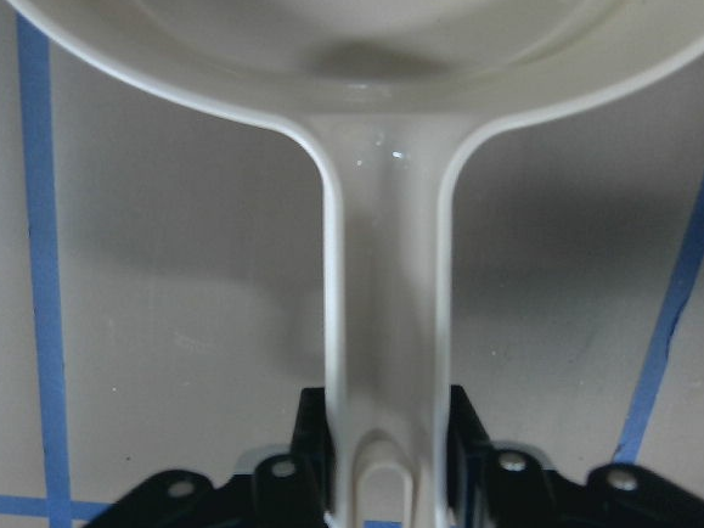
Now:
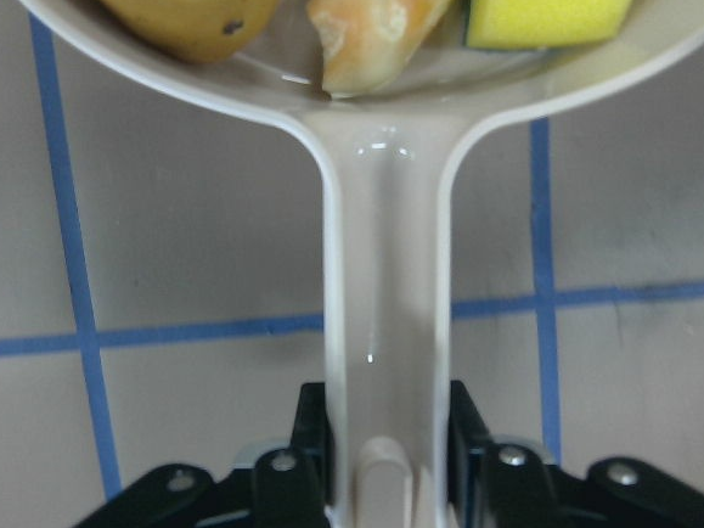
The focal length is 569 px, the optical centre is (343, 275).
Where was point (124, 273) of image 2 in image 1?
[114, 445]
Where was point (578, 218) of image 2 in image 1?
[663, 469]
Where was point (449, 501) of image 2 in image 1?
moved
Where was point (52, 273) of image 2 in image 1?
[22, 432]
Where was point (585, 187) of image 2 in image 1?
[683, 440]
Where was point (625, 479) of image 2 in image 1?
on the gripper
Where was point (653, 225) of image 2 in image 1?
out of view
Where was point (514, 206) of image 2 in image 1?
[598, 446]
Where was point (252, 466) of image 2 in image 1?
on the gripper
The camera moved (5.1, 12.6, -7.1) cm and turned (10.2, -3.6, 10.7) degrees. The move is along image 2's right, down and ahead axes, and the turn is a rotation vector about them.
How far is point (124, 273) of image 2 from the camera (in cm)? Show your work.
Match in image 1: (114, 445)
Lens distortion: small
Without the rotation = (114, 445) rotated by (-10.2, 3.6, -10.7) degrees = (185, 597)
Parallax in y = 597 − 273 = 324 px
Pixels from centre = 597 − 275 = 322 px
Depth = (focal length × move down − pixels from centre × move ahead) / parallax = (569 × 12.6 − 322 × (-7.1)) / 324 = (7169.4 − (-2286.2)) / 324 = 9455.6 / 324 = 29.2 cm
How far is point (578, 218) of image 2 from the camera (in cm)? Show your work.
Match in image 1: (663, 469)
Lens distortion: small
Without the rotation = (663, 469) rotated by (-10.2, 3.6, -10.7) degrees = (783, 525)
Parallax in y = 525 − 218 = 307 px
Pixels from centre = 525 − 275 = 250 px
Depth = (focal length × move down − pixels from centre × move ahead) / parallax = (569 × 12.6 − 250 × (-7.1)) / 307 = (7169.4 − (-1775)) / 307 = 8944.4 / 307 = 29.1 cm
